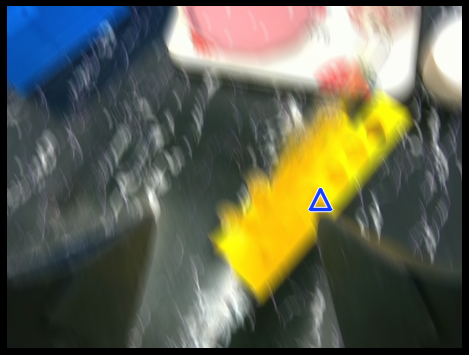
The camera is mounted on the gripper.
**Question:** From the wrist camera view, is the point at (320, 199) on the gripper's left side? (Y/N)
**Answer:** N.

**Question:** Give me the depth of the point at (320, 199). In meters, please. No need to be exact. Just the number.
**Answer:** 0.26

